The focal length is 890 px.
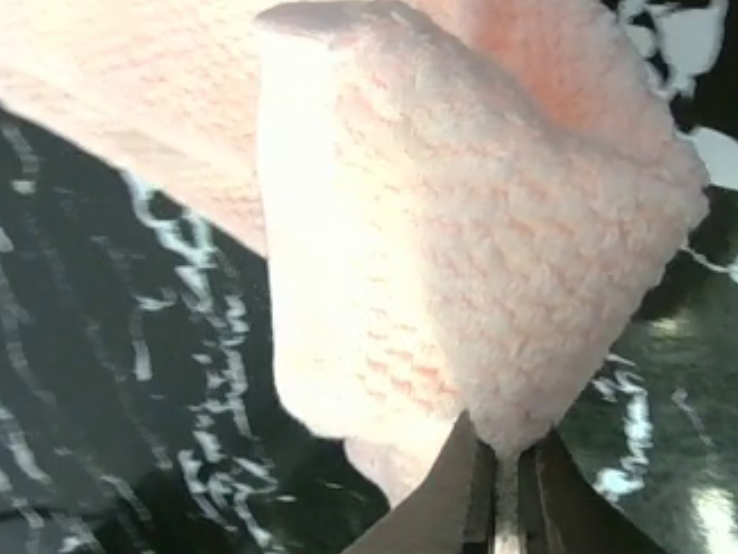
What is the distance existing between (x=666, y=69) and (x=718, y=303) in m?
0.058

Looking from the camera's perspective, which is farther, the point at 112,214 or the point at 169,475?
the point at 169,475

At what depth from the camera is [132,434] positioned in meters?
0.368

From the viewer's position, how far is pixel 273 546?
357 mm

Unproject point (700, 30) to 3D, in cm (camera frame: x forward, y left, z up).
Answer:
(17.9, -6.9, 5.2)

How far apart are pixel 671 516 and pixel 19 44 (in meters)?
0.235

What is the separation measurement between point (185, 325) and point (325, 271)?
185 millimetres

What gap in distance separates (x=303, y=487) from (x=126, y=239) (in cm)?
10.6

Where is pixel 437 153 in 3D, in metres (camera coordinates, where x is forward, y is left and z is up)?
(0.125, -0.010, 0.017)

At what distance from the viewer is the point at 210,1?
230mm

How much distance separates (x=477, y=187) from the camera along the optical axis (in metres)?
0.125

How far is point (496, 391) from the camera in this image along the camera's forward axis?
0.441ft

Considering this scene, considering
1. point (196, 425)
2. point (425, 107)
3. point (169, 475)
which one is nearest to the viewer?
point (425, 107)

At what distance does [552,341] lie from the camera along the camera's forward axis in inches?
5.16

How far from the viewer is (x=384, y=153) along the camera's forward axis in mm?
126

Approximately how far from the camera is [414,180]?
127 mm

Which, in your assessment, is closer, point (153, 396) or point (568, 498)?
point (568, 498)

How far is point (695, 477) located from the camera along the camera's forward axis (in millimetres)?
233

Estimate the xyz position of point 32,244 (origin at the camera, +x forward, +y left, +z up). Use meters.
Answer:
(0.339, 0.117, 0.011)

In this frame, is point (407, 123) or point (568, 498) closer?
point (568, 498)

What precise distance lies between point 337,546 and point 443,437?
0.210 meters

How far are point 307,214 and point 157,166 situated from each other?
0.148 metres

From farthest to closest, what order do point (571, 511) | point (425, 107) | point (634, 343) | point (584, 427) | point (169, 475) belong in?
point (169, 475) > point (584, 427) > point (634, 343) > point (425, 107) > point (571, 511)
